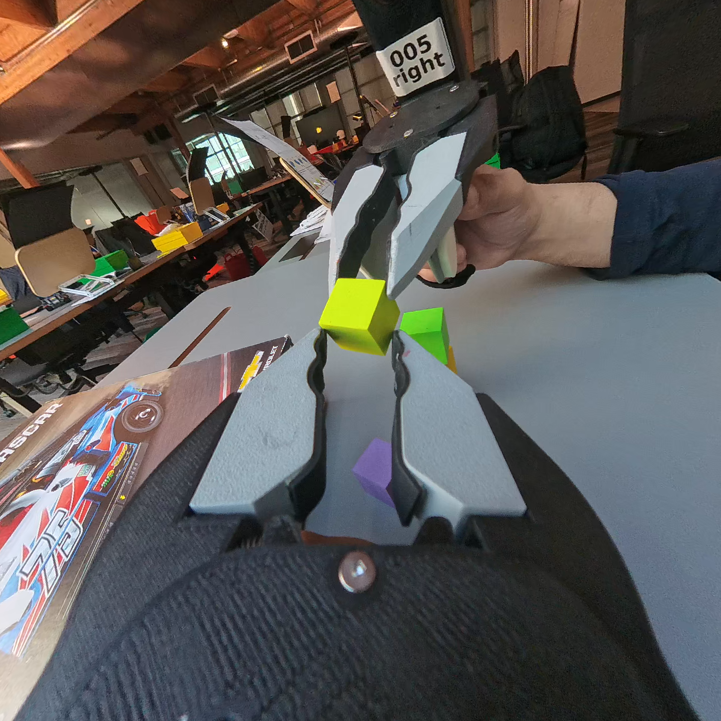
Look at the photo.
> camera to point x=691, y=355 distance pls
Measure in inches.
Somewhere near 7.3 inches.
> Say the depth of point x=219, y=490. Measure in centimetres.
It's roughly 6.6 centimetres from the lens.
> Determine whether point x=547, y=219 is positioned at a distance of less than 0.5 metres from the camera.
Yep
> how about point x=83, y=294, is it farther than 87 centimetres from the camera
Yep
